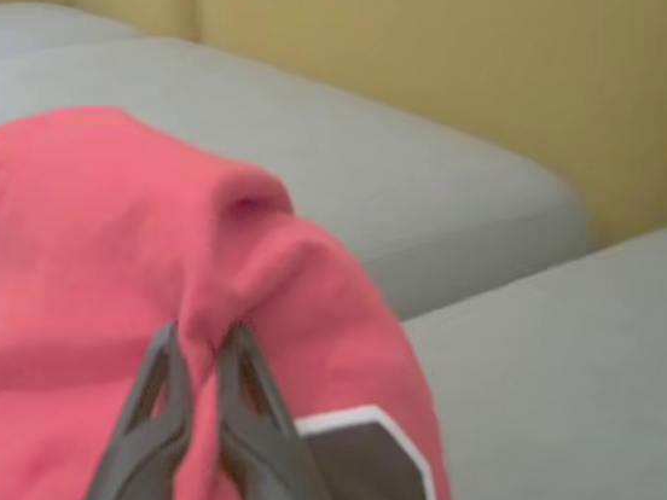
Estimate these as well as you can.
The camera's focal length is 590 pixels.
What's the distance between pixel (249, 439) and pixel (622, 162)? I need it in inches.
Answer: About 27.0in.
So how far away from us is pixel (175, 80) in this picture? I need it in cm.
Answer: About 91.5cm.
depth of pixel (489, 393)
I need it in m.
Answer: About 0.304m.
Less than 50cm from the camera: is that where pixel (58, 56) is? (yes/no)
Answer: No.
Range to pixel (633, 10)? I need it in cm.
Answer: About 63.5cm.
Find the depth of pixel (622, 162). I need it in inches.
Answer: About 26.9in.
